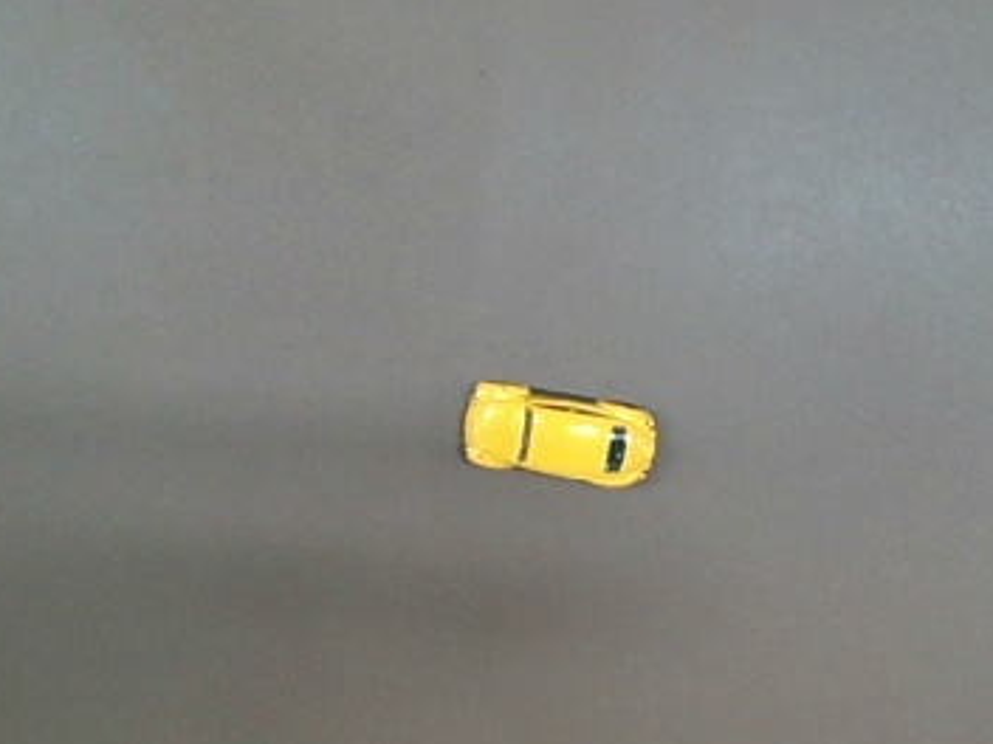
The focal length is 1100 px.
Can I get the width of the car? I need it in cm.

4.5

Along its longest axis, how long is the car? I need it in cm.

10.5

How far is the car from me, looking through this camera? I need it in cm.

59.5

